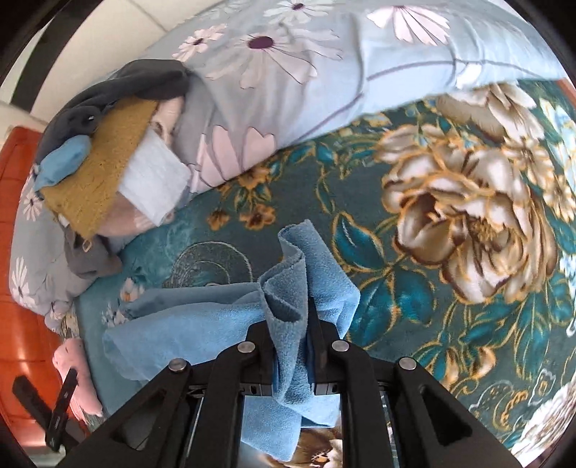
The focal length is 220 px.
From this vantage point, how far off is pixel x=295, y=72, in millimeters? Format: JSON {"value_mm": 172}
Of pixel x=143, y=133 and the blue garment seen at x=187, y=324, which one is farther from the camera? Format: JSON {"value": "pixel x=143, y=133"}
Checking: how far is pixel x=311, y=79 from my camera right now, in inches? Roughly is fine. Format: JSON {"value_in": 7}
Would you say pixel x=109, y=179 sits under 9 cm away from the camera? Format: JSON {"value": false}
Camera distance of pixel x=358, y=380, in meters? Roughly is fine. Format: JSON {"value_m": 0.06}
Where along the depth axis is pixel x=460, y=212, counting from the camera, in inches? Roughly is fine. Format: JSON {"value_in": 6}
